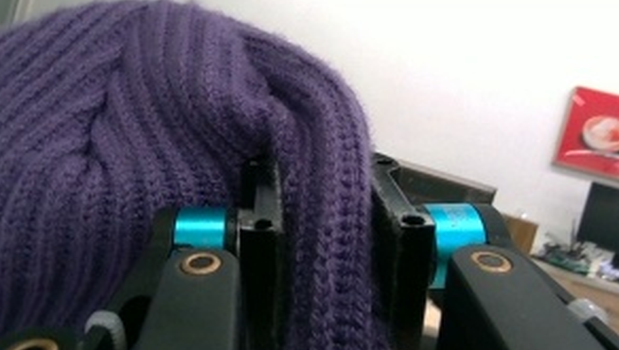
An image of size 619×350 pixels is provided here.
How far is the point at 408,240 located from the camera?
0.270 ft

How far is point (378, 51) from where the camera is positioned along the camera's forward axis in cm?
302.0

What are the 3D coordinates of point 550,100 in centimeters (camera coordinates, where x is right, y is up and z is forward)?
(148.3, 46.2, 298.7)

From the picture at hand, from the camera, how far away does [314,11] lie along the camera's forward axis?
3037 millimetres

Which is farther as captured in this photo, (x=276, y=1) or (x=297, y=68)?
(x=276, y=1)

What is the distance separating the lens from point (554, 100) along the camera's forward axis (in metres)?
2.99

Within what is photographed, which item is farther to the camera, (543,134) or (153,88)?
(543,134)

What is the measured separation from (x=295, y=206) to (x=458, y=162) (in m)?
3.06

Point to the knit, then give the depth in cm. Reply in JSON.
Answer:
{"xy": [32, 217], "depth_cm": 9.9}

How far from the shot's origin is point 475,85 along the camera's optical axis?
9.848 ft

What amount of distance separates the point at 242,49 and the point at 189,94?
28mm

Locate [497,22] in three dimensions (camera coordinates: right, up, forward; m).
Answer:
(1.170, 0.962, 2.997)

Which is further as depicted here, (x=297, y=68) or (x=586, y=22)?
(x=586, y=22)

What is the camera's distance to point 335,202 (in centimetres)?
9.3

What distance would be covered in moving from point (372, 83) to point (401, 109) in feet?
0.82

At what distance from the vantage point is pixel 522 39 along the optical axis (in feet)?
9.82

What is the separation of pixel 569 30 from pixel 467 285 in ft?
11.27

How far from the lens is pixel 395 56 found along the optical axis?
301.6 cm
